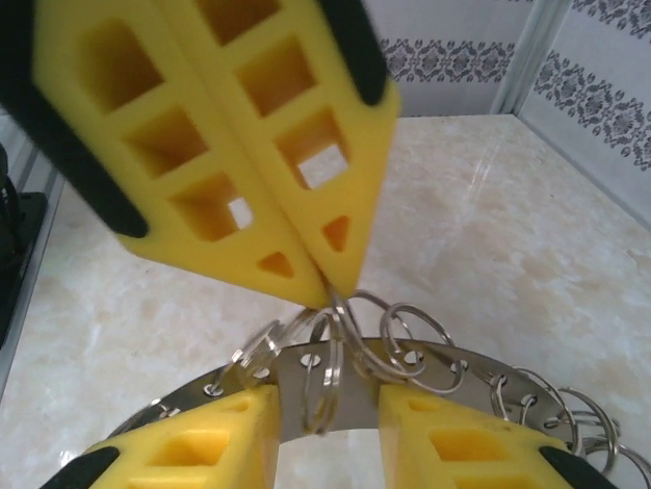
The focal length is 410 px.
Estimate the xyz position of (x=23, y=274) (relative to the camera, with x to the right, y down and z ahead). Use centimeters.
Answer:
(-27.5, 2.7, 37.0)

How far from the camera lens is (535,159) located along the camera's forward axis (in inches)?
24.77

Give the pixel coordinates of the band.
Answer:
(293, 392)

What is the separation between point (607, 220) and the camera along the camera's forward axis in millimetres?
532

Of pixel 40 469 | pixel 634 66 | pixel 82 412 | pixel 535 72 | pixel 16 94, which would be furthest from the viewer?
pixel 535 72

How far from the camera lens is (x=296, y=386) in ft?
0.299

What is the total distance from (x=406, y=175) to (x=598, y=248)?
25.2 centimetres

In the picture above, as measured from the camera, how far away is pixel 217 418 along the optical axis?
0.073m

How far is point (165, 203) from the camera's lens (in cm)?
6.4

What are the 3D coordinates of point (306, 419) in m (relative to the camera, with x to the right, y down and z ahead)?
(-0.004, 0.041, 0.094)

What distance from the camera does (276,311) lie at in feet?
1.226

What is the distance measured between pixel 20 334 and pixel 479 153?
60.7 cm

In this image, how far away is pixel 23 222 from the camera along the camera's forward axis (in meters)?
0.409

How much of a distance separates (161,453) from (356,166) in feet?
0.185

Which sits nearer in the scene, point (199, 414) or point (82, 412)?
point (199, 414)

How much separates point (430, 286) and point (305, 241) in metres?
0.366

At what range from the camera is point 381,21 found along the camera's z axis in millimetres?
632

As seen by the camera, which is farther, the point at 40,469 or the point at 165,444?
the point at 40,469
